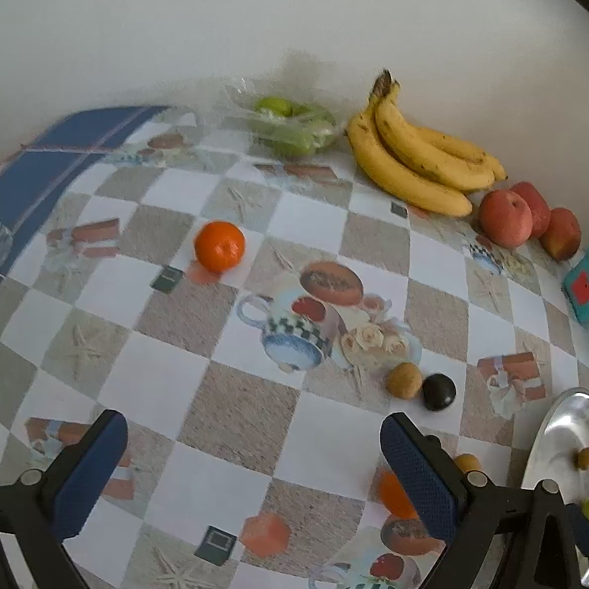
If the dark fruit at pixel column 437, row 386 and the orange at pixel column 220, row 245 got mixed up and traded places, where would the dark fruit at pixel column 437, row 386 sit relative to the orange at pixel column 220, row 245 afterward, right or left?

Left.

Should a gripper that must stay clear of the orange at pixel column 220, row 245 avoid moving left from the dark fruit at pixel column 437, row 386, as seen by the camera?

Yes.

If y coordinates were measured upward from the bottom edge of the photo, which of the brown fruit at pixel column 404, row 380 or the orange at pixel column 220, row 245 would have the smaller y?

The brown fruit.

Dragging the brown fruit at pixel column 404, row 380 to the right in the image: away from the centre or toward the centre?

Away from the centre.

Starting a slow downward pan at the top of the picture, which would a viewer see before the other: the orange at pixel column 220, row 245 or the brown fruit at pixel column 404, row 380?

The orange.

